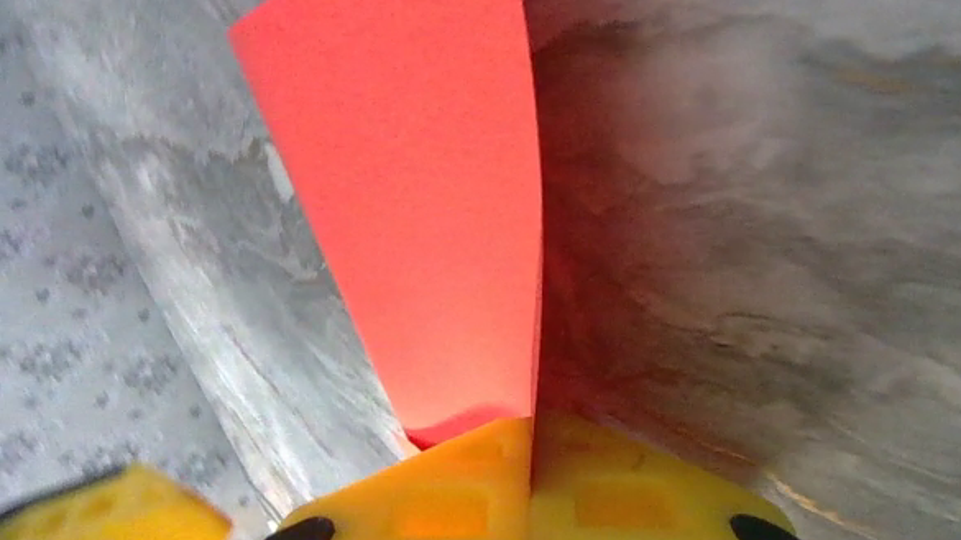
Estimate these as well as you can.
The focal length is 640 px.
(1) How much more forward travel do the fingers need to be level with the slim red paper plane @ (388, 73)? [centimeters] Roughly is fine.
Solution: 3 cm.
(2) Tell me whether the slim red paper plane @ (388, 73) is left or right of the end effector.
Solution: Left.
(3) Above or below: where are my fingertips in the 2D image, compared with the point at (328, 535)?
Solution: Above.
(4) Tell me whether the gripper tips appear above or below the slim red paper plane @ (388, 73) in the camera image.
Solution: Below.
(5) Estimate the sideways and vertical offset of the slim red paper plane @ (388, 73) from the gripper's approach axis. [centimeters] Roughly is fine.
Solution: Left 2 cm, then up 5 cm.
